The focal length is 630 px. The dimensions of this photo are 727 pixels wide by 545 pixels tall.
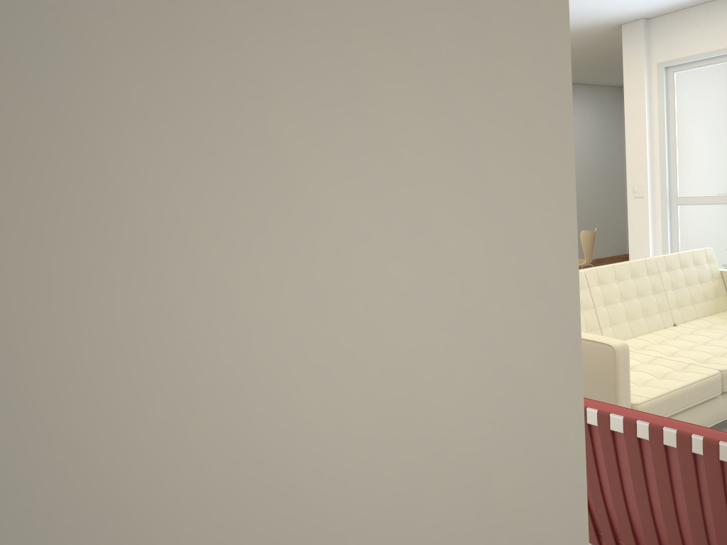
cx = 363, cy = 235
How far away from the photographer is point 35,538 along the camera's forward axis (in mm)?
321

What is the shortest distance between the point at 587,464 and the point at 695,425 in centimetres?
39

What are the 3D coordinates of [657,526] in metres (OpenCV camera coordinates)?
(0.88, 0.87, 1.87)

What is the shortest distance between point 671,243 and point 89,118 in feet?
24.0

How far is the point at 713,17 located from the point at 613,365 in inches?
190

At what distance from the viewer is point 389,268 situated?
0.44 metres

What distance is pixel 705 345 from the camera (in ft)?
12.7

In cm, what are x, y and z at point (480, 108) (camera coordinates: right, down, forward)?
(9, -10, 48)

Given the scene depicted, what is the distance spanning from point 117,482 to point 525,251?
1.11ft

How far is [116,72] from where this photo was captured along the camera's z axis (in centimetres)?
34

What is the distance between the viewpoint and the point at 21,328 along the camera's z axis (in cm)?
32

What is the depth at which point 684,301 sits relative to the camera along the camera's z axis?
4.54 metres

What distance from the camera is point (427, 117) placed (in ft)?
1.50

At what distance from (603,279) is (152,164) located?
4.16 m

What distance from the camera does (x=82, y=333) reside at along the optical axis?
0.33 meters

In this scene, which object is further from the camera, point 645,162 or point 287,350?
point 645,162

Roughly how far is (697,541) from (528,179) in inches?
68.7

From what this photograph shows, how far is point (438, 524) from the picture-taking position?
47 cm

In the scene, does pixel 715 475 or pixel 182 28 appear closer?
pixel 182 28

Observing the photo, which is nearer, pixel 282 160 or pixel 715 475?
pixel 282 160

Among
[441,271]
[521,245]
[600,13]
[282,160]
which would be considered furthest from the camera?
[600,13]

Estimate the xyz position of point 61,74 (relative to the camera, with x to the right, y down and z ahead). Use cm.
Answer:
(-16, -8, 32)

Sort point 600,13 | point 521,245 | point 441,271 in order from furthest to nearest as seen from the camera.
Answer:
1. point 600,13
2. point 521,245
3. point 441,271
